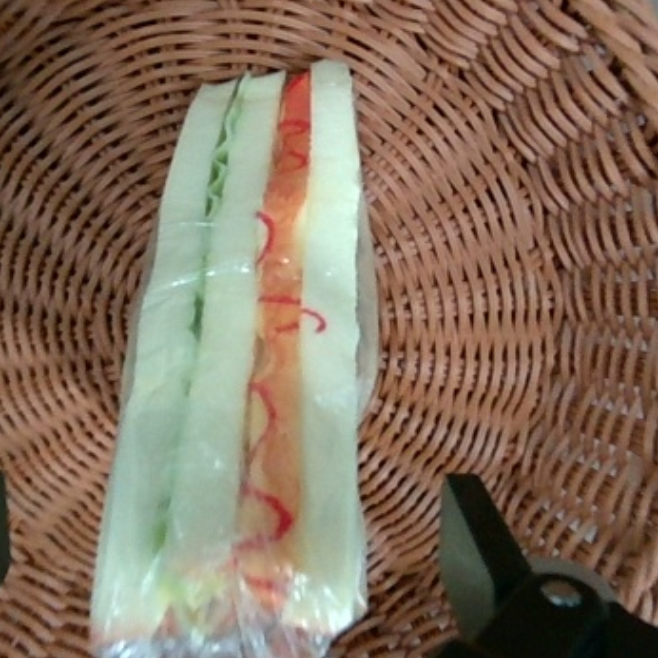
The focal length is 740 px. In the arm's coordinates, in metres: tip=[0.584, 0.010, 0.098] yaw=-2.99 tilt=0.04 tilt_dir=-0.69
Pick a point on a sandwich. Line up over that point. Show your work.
Sandwich: at (242, 390)
Where the gripper would land: (229, 483)
Gap right in the image ≈ 0.004 m
Gap up in the image ≈ 0.025 m
Image right, in the arm's axes = (cos(yaw), sin(yaw)) = (cos(-2.99), sin(-2.99)) = (-0.989, -0.151)
Image up, in the arm's axes = (-sin(yaw), cos(yaw)) = (0.151, -0.989)
Move = gap right × image right + gap up × image up = 0.004 × (-0.989, -0.151) + 0.025 × (0.151, -0.989) = (0.000, -0.025) m
New position = tip + move = (0.584, 0.010) + (0.000, -0.025) = (0.584, -0.015) m
Length of the move = √(0.000² + (-0.025)²) = 0.025 m
Lined up to begin with (within 0.02 m)? 0.025 ≥ 0.02, so no
